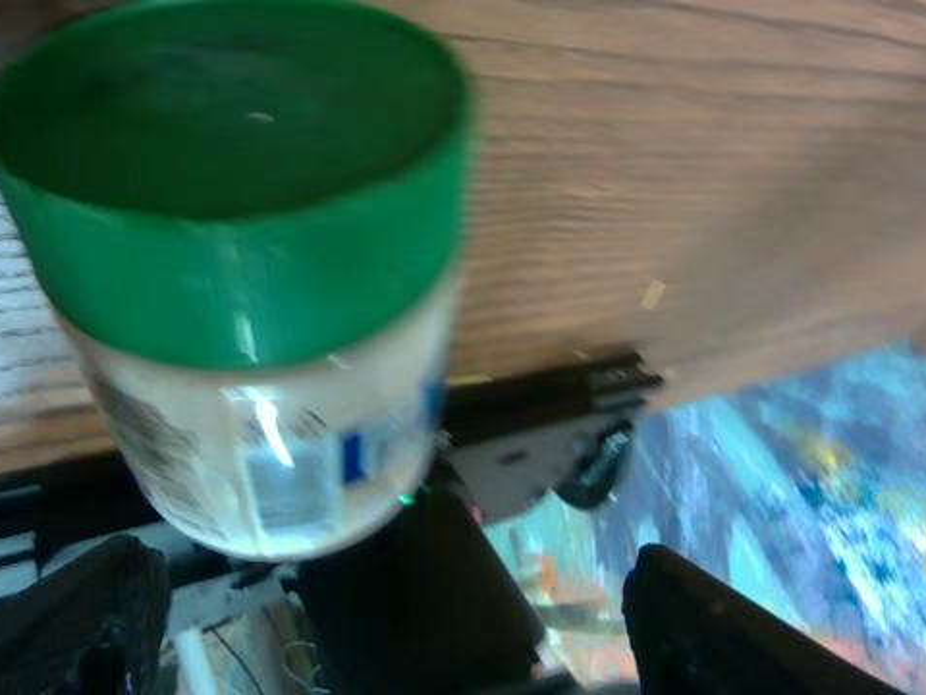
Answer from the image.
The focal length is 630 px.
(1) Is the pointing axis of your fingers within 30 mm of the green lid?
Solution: No
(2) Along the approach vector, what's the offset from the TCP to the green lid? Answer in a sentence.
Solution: The gripper's remaining advance to be level with the green lid is 10 mm.
